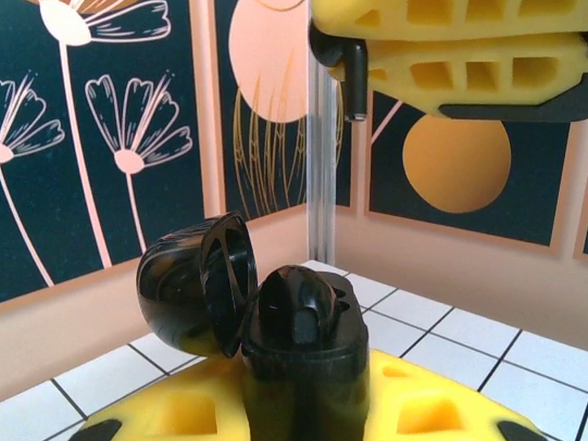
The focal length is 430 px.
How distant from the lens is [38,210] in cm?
49.0

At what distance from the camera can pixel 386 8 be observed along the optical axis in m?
0.098

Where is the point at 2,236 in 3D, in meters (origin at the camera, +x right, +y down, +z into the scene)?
(-0.320, 0.017, 0.468)

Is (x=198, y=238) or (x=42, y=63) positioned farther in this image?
(x=42, y=63)

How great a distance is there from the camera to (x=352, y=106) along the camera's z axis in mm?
111

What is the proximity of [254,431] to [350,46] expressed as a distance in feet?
0.295

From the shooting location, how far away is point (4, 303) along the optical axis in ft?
1.577

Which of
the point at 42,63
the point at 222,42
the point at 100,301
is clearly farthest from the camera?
the point at 222,42

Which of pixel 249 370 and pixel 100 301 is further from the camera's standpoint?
pixel 100 301

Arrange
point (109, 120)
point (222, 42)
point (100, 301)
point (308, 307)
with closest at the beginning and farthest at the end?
point (308, 307), point (109, 120), point (100, 301), point (222, 42)

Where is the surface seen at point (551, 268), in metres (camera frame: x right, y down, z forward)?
(0.382, 0.072, 0.633)

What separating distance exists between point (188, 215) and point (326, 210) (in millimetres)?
313

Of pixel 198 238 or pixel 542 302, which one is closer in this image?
pixel 198 238

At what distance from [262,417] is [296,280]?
23 mm

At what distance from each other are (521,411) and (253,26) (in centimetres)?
63.9

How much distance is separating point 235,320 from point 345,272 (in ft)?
2.442

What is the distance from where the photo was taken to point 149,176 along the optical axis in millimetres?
589

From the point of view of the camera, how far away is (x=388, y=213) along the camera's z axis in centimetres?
79.5

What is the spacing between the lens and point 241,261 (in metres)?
0.096

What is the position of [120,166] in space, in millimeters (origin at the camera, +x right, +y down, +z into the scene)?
(-225, -70, 555)

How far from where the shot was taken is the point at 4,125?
449mm

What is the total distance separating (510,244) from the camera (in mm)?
664
